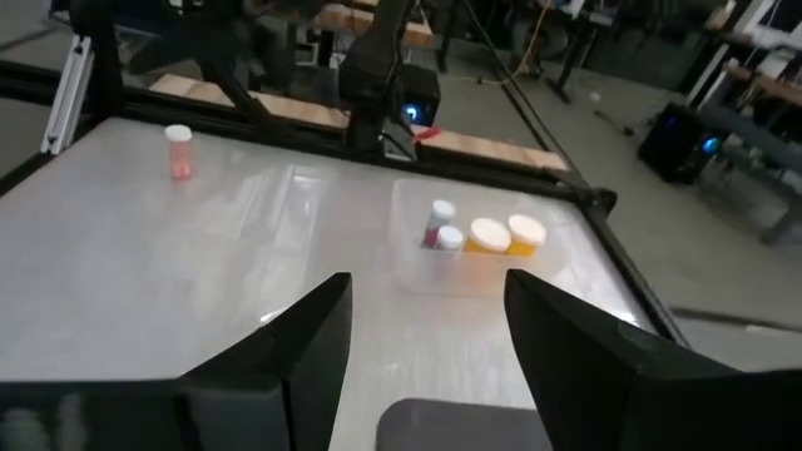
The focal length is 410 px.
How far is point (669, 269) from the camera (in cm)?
209.3
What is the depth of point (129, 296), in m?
0.350
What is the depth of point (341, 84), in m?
0.557
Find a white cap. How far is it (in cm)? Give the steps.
Position in the image: (491, 237)
Edges: (471, 228), (510, 241)
Apparent size = √((510 - 471)² + (241 - 228)²) = 41 px
Actual size ≈ 4.3 cm
Depth = focal length · actual size / apparent size = 410 · 4.3 / 41 = 43.0 cm
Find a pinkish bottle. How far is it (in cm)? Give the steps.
Position in the image: (177, 132)
Edges: (178, 125), (180, 179)
Apparent size = √((180 - 178)² + (179 - 125)²) = 54 px
Actual size ≈ 6.2 cm
Depth = focal length · actual size / apparent size = 410 · 6.2 / 54 = 47.1 cm
